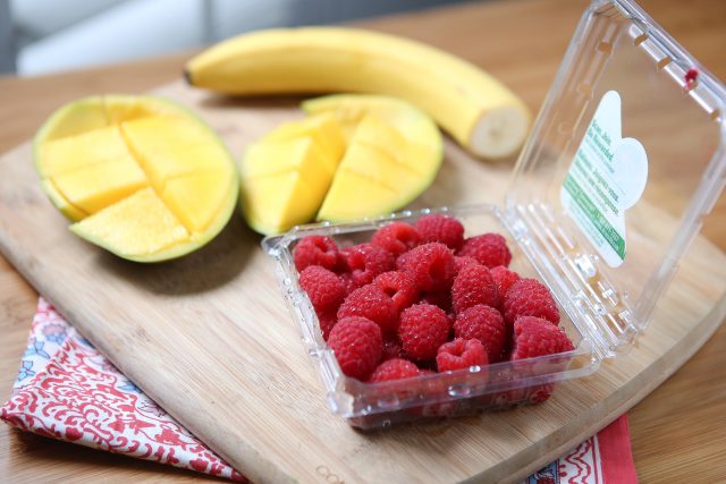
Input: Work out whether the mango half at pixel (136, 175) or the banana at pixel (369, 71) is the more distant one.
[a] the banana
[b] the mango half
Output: a
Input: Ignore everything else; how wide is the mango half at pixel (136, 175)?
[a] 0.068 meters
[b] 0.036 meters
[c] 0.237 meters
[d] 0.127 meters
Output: a
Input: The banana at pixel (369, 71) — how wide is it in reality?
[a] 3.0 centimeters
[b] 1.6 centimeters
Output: a
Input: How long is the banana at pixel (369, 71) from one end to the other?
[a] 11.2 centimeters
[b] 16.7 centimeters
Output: b
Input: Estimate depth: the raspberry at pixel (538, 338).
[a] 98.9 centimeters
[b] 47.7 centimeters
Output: b
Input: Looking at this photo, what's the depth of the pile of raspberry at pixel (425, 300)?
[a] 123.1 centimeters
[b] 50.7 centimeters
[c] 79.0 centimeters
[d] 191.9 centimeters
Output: b
